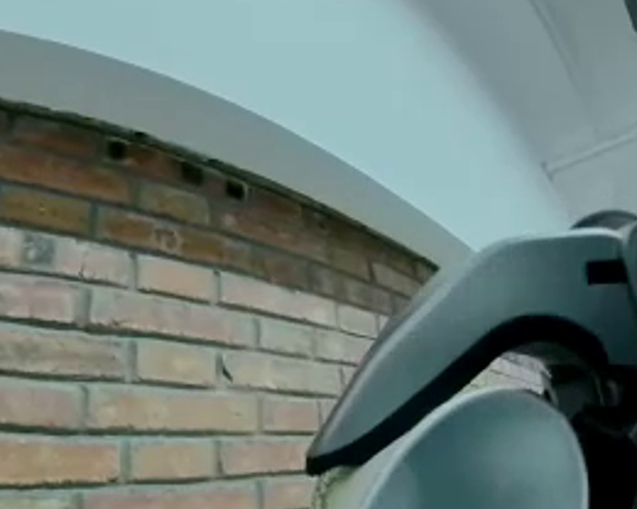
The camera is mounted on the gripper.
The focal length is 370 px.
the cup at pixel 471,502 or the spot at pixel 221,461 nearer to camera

The cup at pixel 471,502.

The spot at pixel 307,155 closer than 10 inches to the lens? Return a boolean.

False

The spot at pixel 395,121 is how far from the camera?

31.5 inches.

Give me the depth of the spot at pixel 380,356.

4.2 inches.

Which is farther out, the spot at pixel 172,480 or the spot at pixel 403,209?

The spot at pixel 403,209.

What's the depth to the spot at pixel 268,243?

23.9 inches.

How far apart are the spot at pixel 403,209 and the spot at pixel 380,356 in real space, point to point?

24.1 inches.

